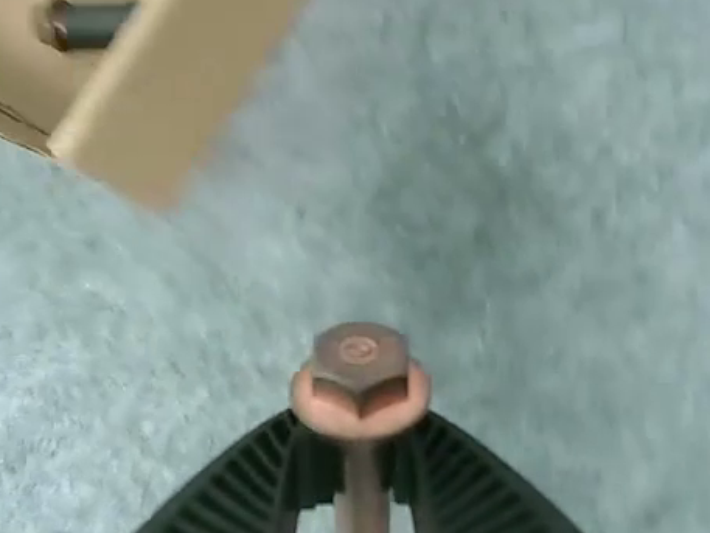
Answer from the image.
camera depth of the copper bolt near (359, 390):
112 mm.
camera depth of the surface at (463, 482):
100 mm.
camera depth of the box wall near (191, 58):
237 mm.
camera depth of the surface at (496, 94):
257 mm.
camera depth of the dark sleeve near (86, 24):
276 mm.
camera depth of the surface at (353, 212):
261 mm.
